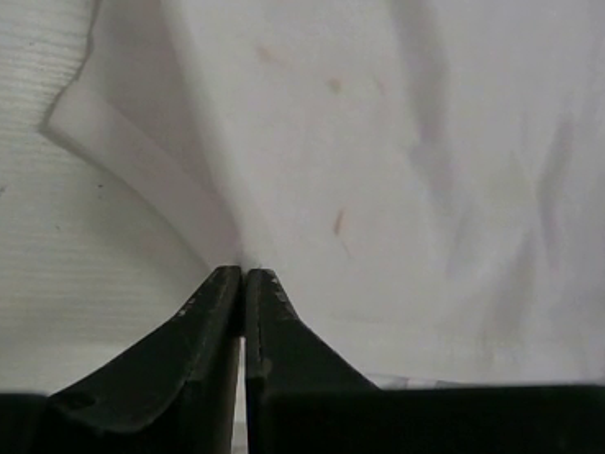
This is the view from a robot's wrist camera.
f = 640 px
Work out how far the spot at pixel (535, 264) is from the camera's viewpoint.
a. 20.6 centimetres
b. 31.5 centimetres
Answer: b. 31.5 centimetres
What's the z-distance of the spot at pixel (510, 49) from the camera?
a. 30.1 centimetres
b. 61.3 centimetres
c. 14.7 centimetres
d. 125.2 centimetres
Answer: a. 30.1 centimetres
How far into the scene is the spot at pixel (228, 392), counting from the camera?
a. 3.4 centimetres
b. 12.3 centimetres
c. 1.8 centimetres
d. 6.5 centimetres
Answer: b. 12.3 centimetres
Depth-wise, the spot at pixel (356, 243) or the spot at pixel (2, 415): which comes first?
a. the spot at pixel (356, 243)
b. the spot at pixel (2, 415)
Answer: b. the spot at pixel (2, 415)
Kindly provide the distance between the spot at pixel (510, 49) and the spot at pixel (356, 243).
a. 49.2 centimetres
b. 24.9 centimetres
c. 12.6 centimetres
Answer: c. 12.6 centimetres
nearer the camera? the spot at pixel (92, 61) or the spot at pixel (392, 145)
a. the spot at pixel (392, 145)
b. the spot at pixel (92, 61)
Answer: b. the spot at pixel (92, 61)
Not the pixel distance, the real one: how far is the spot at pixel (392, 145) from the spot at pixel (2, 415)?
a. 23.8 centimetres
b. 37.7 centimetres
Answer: a. 23.8 centimetres
